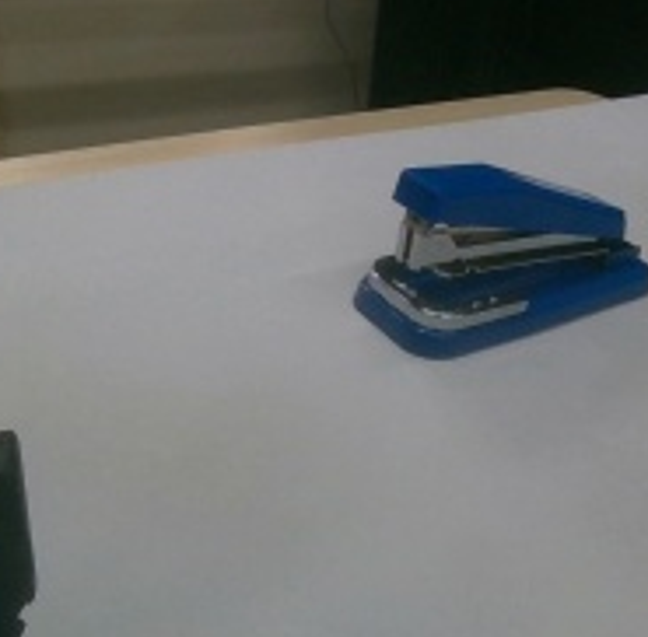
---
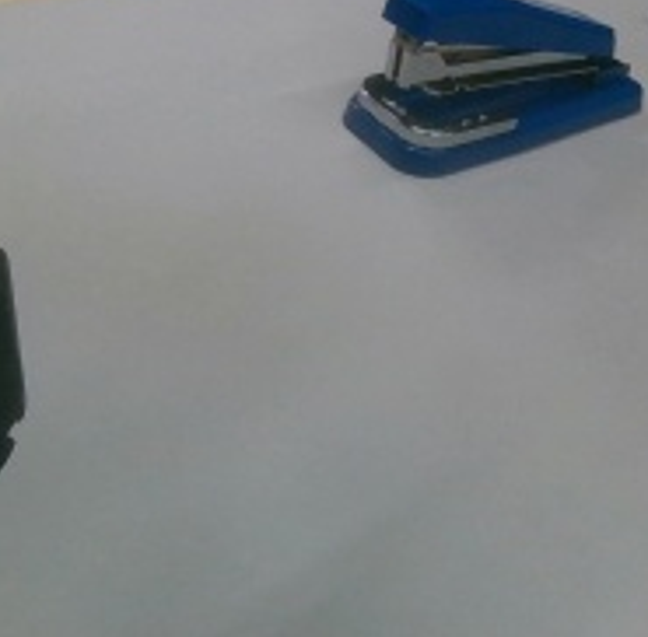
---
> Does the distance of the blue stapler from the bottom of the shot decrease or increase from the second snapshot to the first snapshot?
decrease
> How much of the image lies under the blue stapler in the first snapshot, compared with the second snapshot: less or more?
less
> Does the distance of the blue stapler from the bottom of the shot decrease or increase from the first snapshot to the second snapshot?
increase
